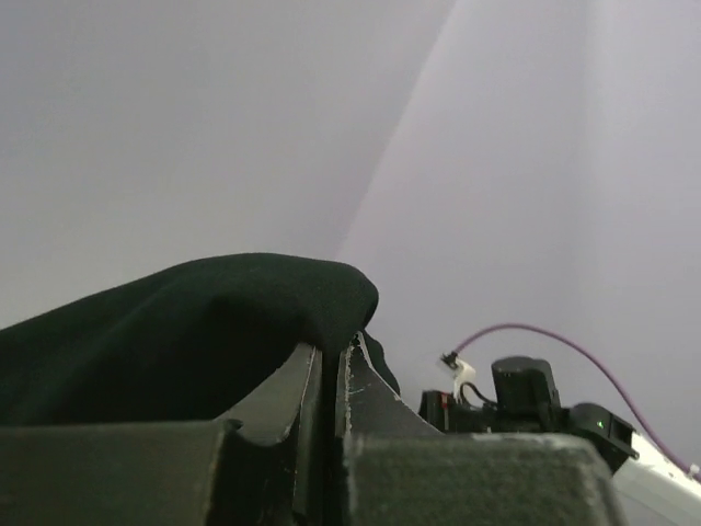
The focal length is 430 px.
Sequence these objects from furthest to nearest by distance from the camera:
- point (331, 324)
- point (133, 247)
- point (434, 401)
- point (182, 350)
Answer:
1. point (133, 247)
2. point (434, 401)
3. point (182, 350)
4. point (331, 324)

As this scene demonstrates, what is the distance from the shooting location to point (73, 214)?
558 mm

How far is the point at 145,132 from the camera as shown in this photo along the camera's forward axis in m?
0.602

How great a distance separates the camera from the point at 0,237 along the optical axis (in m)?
0.506

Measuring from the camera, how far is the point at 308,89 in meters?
0.767

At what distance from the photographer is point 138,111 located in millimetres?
591

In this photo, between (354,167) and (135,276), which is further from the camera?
(354,167)

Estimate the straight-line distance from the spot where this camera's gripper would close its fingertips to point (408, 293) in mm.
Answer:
869

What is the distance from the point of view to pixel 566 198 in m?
0.849

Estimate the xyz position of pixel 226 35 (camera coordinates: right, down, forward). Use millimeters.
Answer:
(-200, -351, 644)

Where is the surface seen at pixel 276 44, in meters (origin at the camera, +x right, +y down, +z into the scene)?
(-0.134, -0.365, 0.697)

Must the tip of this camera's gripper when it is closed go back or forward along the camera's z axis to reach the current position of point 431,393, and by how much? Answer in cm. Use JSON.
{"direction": "forward", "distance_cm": 42.0}

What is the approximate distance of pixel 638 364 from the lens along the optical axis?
0.835 m

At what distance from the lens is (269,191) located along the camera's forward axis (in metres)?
0.806

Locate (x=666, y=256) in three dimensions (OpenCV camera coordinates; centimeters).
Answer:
(60.4, -1.9, 82.6)

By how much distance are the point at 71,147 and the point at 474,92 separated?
73.7 centimetres

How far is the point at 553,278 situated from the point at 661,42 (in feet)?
1.702

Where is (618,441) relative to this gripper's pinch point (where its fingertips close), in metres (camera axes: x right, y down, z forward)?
(0.300, 0.171, 0.325)

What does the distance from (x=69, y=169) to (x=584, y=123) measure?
89.6 centimetres

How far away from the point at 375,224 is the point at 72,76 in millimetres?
662

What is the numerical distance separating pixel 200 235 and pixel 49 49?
0.323 meters

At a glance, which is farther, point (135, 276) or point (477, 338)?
point (477, 338)

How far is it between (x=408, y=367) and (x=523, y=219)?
0.431 meters

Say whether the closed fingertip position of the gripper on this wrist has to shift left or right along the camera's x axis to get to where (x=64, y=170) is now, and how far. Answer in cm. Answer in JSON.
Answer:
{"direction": "left", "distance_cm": 36.7}

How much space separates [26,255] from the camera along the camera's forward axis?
0.536 m

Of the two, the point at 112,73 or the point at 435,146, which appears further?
the point at 435,146

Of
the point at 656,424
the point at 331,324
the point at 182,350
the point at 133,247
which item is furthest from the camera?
the point at 656,424
